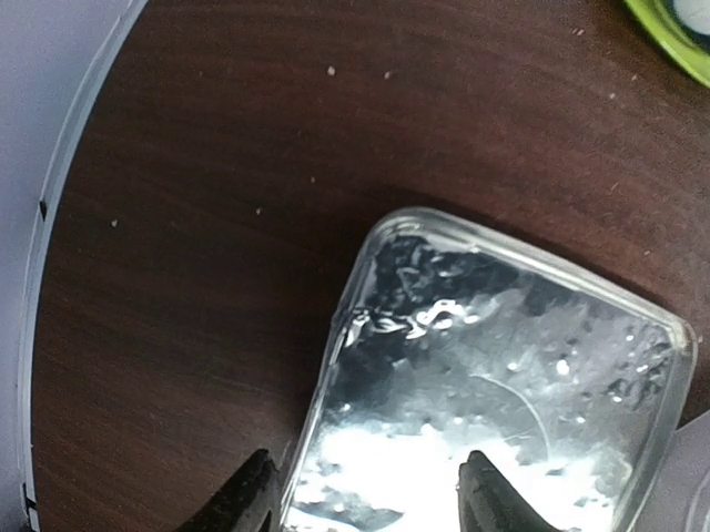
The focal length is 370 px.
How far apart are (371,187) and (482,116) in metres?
0.06

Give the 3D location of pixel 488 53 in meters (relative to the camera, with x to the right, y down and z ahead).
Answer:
(0.063, -0.114, 0.159)

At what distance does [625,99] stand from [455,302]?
0.528ft

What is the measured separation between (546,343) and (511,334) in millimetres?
18

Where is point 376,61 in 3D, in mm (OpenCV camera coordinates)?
(6, -102, 156)

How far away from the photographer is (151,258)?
146 millimetres

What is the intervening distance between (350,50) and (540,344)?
6.38 inches

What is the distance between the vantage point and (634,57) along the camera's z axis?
166 millimetres

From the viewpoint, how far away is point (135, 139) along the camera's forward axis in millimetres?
148

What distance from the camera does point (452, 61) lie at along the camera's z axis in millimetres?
158

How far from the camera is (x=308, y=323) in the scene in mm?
148

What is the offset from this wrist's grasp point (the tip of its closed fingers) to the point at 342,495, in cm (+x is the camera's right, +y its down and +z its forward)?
(-1.1, 4.3, 5.1)

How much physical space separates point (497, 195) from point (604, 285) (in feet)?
0.23

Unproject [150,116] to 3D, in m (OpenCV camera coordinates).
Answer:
(-0.104, -0.078, 0.149)

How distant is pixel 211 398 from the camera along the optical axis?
0.14 meters

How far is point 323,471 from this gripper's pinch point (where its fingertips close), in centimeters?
6.2

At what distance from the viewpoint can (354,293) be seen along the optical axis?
0.491 ft

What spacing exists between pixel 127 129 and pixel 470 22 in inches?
7.24

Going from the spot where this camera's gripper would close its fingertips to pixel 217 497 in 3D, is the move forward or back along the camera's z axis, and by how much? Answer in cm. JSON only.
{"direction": "back", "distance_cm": 2.6}

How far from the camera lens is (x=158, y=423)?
14.3 centimetres

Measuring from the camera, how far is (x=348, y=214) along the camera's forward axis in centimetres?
15.1

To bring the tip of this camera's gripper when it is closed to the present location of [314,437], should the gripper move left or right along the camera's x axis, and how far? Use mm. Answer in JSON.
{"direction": "left", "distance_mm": 22}
